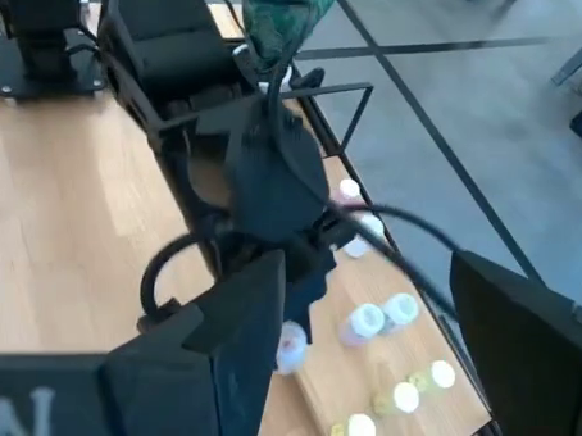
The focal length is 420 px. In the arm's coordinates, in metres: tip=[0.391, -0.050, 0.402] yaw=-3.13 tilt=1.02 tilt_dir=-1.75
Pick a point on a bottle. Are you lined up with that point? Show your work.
Bottle: pixel (362, 326)
Going straight down, the gripper lands: below the image
Offset right in the image: about 0.133 m
Offset up in the image: about 0.102 m
Image right, in the arm's axes = (cos(yaw), sin(yaw)) = (cos(-3.13), sin(-3.13)) = (-1.000, -0.012)
Image up, in the arm's axes = (-sin(yaw), cos(yaw)) = (0.012, -1.000)
Move = offset right * image right + offset up * image up = 0.133 * (-1.000, -0.012) + 0.102 * (0.012, -1.000) = (-0.132, -0.104) m
Target = tip + move = (0.391, -0.050) + (-0.132, -0.104) = (0.259, -0.154) m
Distance to move = sqrt((-0.132)^2 + (-0.104)^2) = 0.168 m
Lined up (within 0.02 m)? 0.168 >= 0.02, so no
